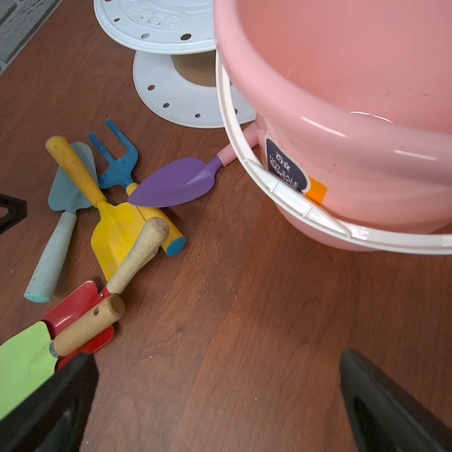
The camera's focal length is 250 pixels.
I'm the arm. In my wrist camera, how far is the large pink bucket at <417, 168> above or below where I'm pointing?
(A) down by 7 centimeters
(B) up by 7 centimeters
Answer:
(B)
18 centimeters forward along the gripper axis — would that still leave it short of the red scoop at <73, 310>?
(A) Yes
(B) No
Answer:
(B)
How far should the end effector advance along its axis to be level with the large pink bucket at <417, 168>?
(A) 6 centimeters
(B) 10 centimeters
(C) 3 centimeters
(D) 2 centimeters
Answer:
(D)
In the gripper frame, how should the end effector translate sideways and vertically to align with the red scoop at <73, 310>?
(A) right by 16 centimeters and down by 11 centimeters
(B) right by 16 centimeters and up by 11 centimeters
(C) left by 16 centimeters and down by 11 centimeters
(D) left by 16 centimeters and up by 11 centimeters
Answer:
(C)
